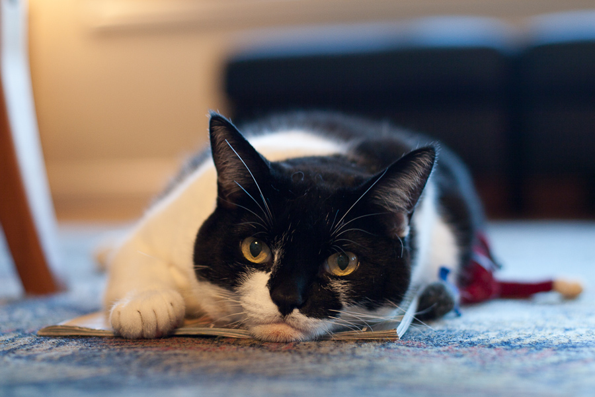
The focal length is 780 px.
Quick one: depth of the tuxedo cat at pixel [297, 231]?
40.2 cm
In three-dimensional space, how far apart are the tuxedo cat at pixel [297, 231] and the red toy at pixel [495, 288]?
19.2 cm
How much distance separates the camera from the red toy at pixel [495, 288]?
53.2 cm
